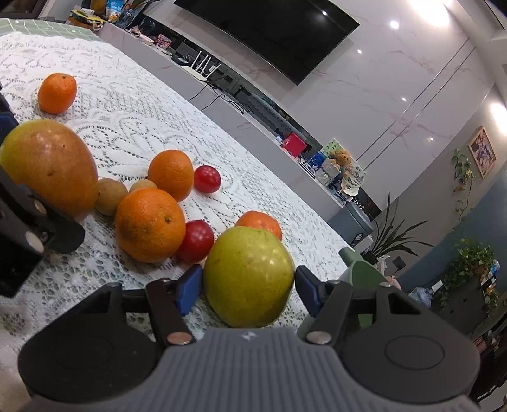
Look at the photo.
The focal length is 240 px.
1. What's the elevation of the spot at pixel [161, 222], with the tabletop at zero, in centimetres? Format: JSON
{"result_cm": 3.6}
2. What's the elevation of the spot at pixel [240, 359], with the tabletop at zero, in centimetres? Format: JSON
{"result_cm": 8.6}
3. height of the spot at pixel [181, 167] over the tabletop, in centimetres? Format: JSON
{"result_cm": 4.0}
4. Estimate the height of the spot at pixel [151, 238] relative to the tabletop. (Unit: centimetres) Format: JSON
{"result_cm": 3.0}
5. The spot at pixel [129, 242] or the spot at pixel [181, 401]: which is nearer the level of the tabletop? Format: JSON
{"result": "spot at pixel [129, 242]"}
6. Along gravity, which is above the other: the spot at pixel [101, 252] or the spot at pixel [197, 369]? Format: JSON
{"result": "spot at pixel [197, 369]"}
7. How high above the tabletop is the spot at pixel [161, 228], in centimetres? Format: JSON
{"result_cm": 3.5}
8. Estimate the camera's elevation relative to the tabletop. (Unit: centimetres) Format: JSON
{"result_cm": 12.8}
